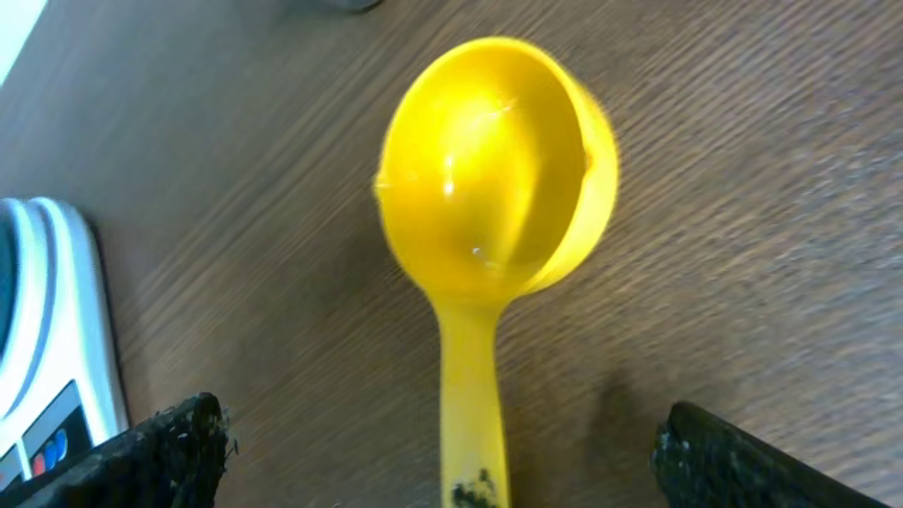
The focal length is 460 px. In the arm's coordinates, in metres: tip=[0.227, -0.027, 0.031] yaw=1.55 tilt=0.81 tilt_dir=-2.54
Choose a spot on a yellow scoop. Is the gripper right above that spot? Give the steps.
Yellow scoop: at (497, 178)
Spot straight below the gripper: (527, 400)
Gap right in the image: about 0.000 m
Gap up in the image: about 0.061 m
Image right, in the arm's axes = (cos(yaw), sin(yaw)) = (cos(1.55), sin(1.55)) = (0.021, 1.000)
Image up, in the arm's axes = (-sin(yaw), cos(yaw)) = (-1.000, 0.021)
Move = gap right * image right + gap up * image up = 0.000 * (0.021, 1.000) + 0.061 * (-1.000, 0.021) = (-0.061, 0.001) m
Goal = tip + move = (0.227, -0.027) + (-0.061, 0.001) = (0.166, -0.026) m
Length of the move = sqrt((-0.061)^2 + 0.001^2) = 0.061 m
Lined up (within 0.02 m)? 0.061 >= 0.02, so no
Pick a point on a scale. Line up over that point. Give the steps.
Scale: at (61, 394)
Spot straight below the gripper: (527, 400)
Gap right in the image: about -0.253 m
Gap up in the image: about -0.012 m
Image right, in the arm's axes = (cos(yaw), sin(yaw)) = (cos(1.55), sin(1.55)) = (0.021, 1.000)
Image up, in the arm's axes = (-sin(yaw), cos(yaw)) = (-1.000, 0.021)
Move = gap right * image right + gap up * image up = -0.253 * (0.021, 1.000) + (-0.012) * (-1.000, 0.021) = (0.007, -0.253) m
Goal = tip + move = (0.227, -0.027) + (0.007, -0.253) = (0.234, -0.280) m
Length of the move = sqrt(0.007^2 + (-0.253)^2) = 0.253 m
Lined up already (within 0.02 m)? 0.253 >= 0.02, so no
